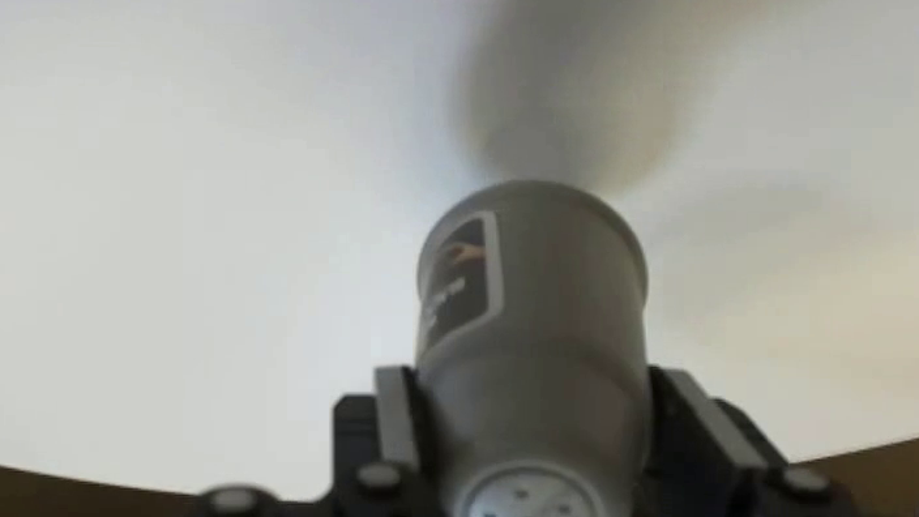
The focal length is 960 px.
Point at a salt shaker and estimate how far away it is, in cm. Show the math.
Location: (538, 315)
Edge pixels: (420, 384), (648, 375)
Size in the image = √((648 − 420)² + (384 − 375)²) = 228 px
True size ≈ 3.7 cm
Depth = focal length × true size ÷ size in the image = 960 × 3.7 ÷ 228 = 15.6 cm
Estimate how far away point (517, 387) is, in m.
0.145
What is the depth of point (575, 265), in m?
0.168
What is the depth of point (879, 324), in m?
0.240
